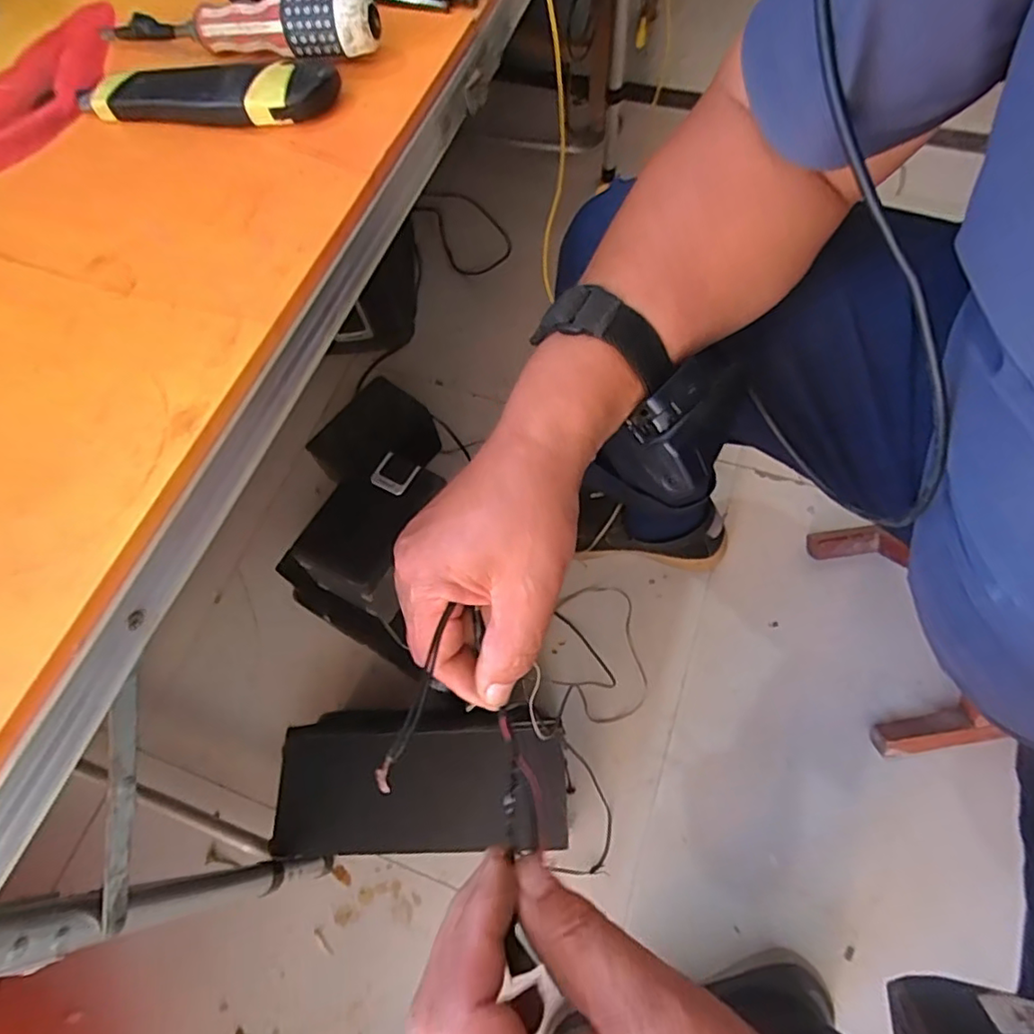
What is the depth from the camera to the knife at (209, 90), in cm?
33.8
